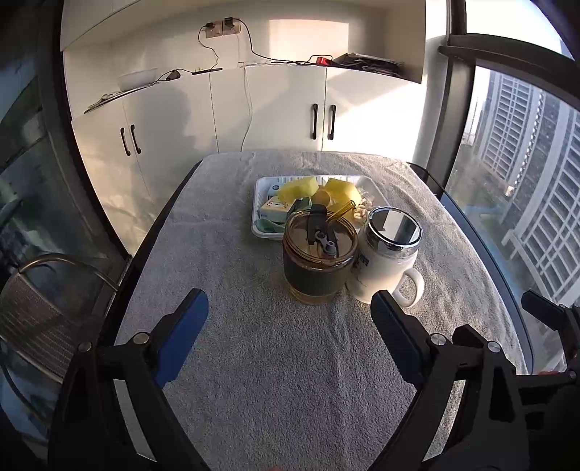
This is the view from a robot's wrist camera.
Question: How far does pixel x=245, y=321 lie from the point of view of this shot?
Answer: 11.0 in

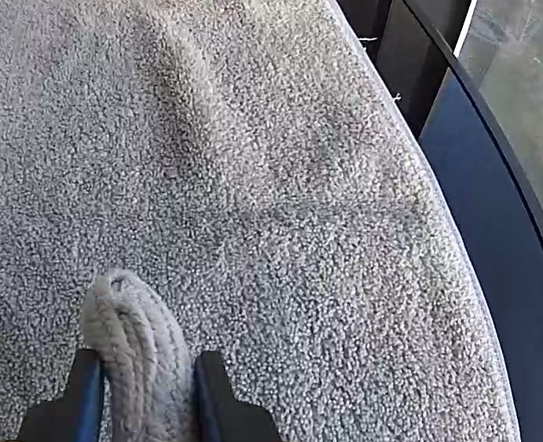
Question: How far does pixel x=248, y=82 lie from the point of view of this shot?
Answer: 9.3 in

